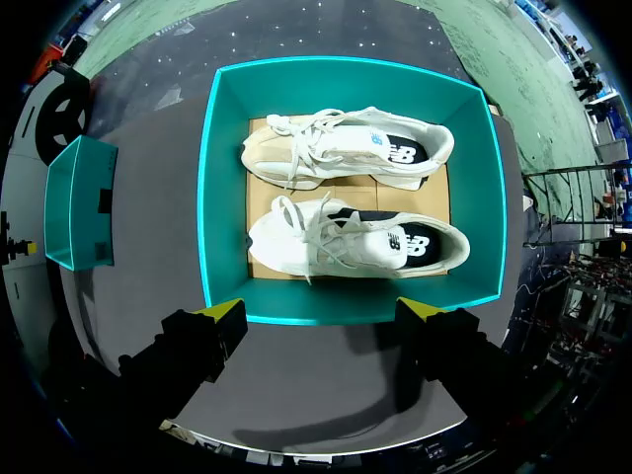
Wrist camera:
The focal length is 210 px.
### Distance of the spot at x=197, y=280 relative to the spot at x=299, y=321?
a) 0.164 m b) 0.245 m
b) 0.245 m

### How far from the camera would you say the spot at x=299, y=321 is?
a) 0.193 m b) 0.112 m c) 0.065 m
a) 0.193 m

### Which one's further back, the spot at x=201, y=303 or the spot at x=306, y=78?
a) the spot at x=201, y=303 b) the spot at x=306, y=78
a) the spot at x=201, y=303

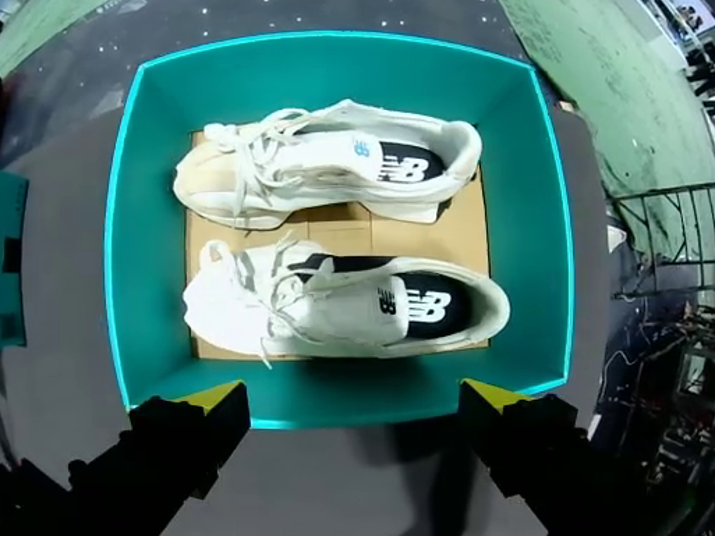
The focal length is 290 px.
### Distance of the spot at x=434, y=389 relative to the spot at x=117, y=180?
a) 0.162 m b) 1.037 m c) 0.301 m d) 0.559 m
c) 0.301 m

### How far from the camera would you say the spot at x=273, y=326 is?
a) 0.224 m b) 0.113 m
a) 0.224 m

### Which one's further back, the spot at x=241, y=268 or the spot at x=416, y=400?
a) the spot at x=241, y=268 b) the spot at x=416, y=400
a) the spot at x=241, y=268

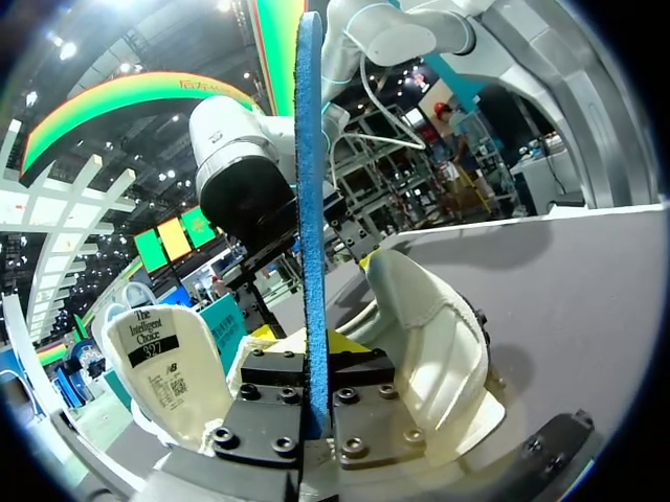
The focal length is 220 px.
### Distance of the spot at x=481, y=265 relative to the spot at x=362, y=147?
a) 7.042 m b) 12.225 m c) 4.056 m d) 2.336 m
d) 2.336 m

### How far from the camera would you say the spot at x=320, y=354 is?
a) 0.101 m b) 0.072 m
b) 0.072 m

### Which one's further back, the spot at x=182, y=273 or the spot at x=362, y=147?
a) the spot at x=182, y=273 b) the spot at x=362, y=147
a) the spot at x=182, y=273

